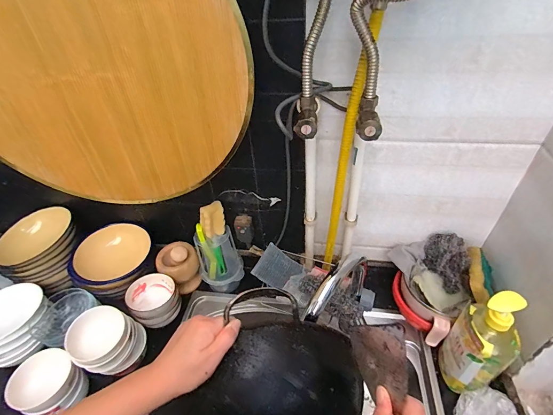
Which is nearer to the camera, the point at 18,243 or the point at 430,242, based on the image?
the point at 430,242

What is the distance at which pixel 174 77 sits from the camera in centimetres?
45.8

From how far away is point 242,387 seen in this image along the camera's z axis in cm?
45.3

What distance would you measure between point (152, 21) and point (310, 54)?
0.712 feet

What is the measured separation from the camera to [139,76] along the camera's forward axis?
456 millimetres

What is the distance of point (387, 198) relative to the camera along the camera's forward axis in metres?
0.68

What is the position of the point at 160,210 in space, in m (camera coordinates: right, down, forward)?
(-0.326, 0.008, 0.858)

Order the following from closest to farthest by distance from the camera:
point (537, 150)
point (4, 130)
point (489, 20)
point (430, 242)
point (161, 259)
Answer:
point (489, 20) → point (4, 130) → point (537, 150) → point (430, 242) → point (161, 259)

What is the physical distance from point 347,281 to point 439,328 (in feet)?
0.67

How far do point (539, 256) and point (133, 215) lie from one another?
2.954 ft

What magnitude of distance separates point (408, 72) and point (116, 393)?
58.7cm

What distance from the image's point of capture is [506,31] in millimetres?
444

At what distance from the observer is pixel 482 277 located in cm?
62.2

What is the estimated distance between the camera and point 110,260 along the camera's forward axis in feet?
2.66

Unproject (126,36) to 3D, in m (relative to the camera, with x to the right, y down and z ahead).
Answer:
(-0.206, -0.234, 0.420)

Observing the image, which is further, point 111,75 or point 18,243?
point 18,243

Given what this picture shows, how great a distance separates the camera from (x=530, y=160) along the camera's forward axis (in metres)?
0.57

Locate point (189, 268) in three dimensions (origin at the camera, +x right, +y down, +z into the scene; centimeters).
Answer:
(-22.2, 15.6, 78.5)

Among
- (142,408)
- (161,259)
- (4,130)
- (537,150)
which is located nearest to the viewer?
(142,408)

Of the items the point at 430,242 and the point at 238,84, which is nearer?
the point at 238,84

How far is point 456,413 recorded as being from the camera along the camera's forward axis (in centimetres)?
59.1

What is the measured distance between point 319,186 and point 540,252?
1.333ft

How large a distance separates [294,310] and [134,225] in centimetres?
61.1
